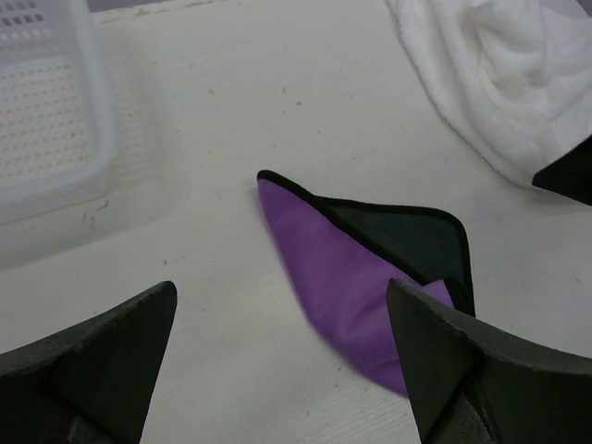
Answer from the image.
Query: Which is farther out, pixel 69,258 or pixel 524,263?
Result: Pixel 524,263.
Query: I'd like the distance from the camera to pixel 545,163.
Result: 46.5 cm.
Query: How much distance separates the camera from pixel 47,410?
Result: 7.1 cm.
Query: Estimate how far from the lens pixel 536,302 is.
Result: 40.5 cm.
